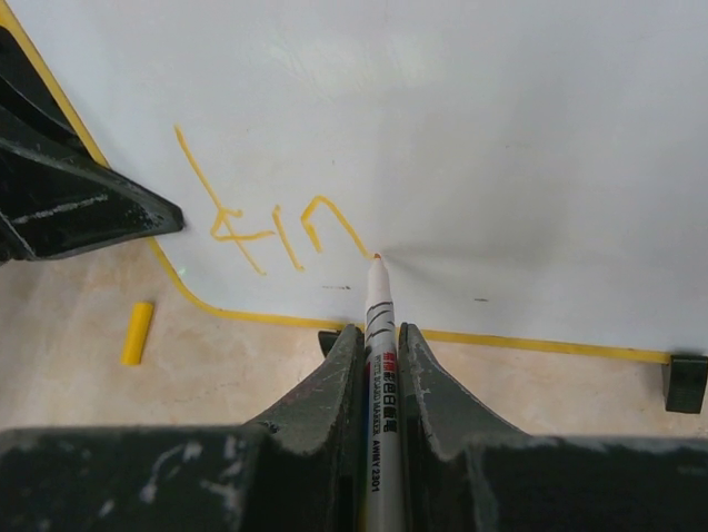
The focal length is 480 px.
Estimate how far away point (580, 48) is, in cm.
13.1
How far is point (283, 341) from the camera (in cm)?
28.8
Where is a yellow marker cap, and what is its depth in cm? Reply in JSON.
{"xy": [141, 314], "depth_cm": 31.9}
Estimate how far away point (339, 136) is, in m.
0.174
